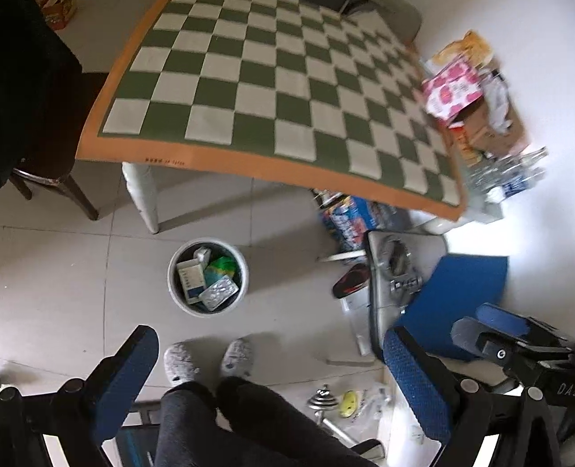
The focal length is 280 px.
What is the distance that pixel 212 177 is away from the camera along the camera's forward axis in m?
1.185

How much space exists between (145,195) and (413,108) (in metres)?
0.786

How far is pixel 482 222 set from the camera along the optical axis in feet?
2.664

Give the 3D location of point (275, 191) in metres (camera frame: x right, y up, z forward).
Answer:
(-0.054, 0.201, 1.289)

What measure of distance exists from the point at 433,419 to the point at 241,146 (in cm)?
43.5

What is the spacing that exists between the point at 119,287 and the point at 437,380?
110.9 cm

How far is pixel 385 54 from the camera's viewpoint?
73.7cm

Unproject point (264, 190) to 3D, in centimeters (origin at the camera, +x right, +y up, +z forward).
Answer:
(-10.5, 20.3, 127.0)

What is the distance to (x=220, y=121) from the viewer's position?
42.8cm

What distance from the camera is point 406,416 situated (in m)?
1.006

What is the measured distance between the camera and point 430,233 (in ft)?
3.458

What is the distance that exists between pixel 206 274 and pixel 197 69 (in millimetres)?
631

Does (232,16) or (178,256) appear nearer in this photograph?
(232,16)

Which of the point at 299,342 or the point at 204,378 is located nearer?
the point at 204,378

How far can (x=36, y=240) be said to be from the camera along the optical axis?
2.622ft

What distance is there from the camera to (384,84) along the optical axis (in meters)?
0.660

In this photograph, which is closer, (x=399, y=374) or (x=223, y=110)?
(x=399, y=374)
